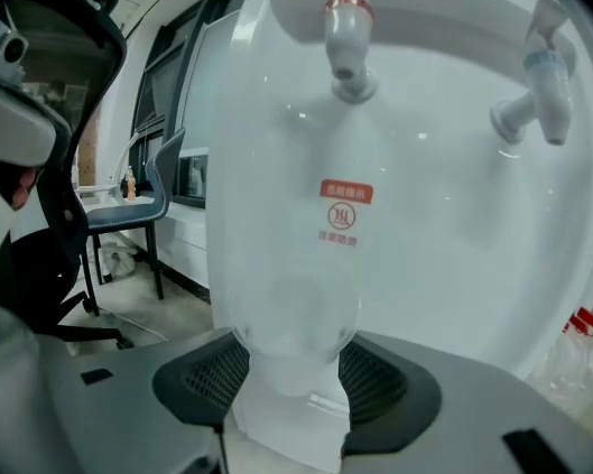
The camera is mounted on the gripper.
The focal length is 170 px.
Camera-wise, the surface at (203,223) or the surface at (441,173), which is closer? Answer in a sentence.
In this photo, of the surface at (203,223) and the surface at (441,173), the one closer to the camera is the surface at (441,173).
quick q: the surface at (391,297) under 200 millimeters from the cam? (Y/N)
Y.
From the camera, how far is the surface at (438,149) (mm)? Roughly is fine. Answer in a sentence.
The surface at (438,149) lies at roughly 80 millimeters from the camera.
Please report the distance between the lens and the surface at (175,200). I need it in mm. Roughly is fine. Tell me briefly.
The surface at (175,200) is at a depth of 1162 millimeters.
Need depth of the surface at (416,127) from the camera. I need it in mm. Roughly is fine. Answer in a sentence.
The camera sees the surface at (416,127) at a depth of 83 millimeters.
